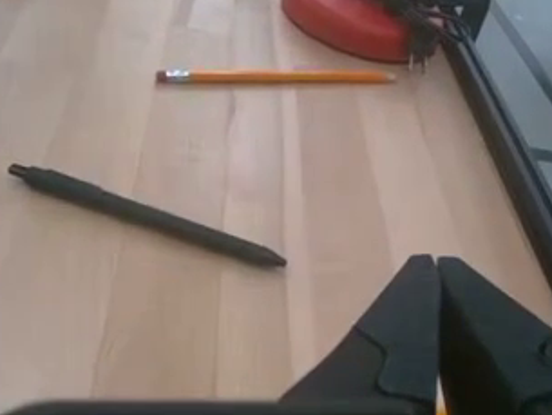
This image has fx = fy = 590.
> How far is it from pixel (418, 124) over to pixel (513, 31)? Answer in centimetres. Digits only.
275.1
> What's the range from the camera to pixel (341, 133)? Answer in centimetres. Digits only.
40.4
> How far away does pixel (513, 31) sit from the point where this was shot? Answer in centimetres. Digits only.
281.3
